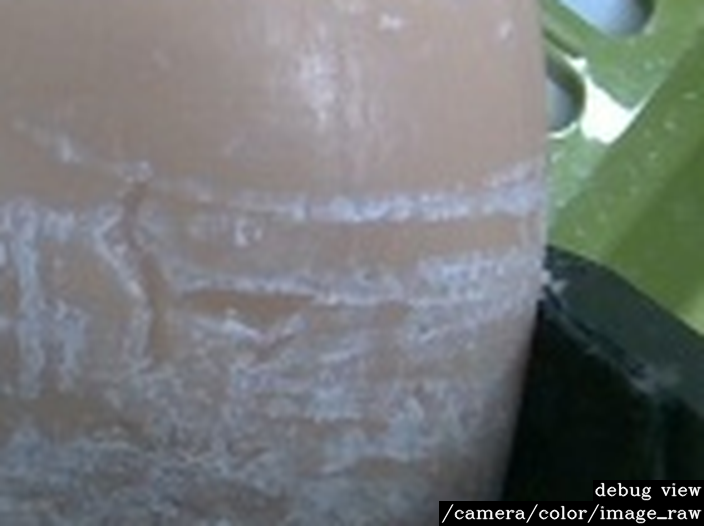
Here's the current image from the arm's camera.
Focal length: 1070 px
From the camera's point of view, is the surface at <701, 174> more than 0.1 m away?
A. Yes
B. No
A. Yes
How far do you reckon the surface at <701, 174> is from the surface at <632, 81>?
0.018 m.
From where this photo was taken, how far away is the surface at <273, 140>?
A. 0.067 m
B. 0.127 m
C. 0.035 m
A. 0.067 m
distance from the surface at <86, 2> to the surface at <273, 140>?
0.014 m.
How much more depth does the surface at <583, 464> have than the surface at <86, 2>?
0.024 m.
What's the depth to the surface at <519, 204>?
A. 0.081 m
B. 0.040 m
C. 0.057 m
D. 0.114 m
A. 0.081 m
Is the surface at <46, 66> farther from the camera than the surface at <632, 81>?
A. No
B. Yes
A. No
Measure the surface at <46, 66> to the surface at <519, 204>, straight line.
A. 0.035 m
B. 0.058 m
A. 0.035 m
